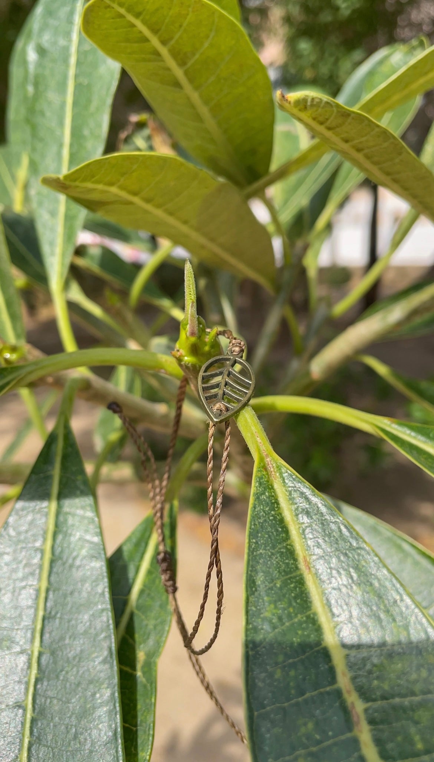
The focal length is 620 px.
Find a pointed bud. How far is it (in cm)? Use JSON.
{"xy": [191, 302], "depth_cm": 12.5}
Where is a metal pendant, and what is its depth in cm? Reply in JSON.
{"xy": [225, 386], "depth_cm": 13.2}
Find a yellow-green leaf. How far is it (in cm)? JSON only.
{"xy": [175, 208], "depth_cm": 16.8}
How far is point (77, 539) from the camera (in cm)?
15.7
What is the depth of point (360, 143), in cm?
14.7
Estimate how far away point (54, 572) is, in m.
0.152
